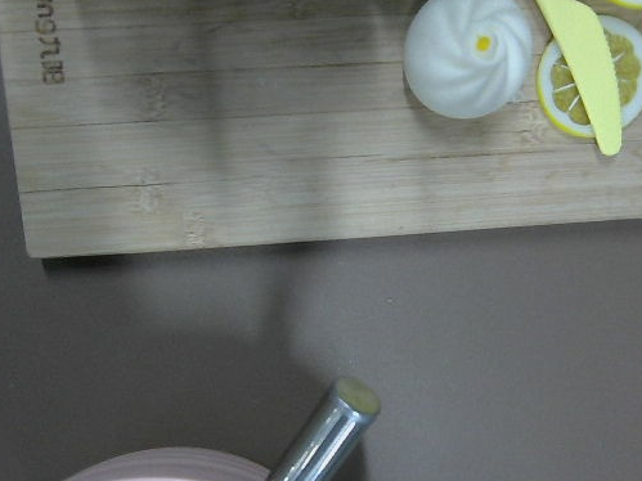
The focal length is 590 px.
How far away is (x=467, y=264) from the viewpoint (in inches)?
12.50

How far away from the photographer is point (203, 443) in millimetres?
323

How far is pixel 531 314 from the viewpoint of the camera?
0.323 m

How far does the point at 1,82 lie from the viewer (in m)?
0.293

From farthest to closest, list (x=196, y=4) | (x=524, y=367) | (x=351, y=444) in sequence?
(x=524, y=367), (x=196, y=4), (x=351, y=444)

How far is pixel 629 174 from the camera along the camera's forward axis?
30.4cm

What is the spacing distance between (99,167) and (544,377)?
260mm

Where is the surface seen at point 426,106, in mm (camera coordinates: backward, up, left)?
(-283, 63, -50)

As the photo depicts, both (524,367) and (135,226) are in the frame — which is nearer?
(135,226)

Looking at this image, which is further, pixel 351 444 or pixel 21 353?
pixel 21 353

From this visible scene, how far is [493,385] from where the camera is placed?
32.7cm

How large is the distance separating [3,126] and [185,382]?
159 millimetres

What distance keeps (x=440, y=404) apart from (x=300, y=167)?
0.152 metres

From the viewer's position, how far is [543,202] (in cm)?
30.4

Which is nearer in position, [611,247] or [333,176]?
[333,176]

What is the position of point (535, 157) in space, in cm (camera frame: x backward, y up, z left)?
(-30.1, 4.2, -10.8)

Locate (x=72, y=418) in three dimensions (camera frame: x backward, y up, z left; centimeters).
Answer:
(-31.7, -9.6, 13.4)

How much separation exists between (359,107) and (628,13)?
0.456ft

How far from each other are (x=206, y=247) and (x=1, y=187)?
0.353 feet

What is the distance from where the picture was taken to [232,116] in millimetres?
290

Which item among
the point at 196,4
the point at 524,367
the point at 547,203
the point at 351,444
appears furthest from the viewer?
the point at 524,367

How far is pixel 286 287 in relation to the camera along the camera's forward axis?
0.314 metres

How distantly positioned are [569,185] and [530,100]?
0.155 ft
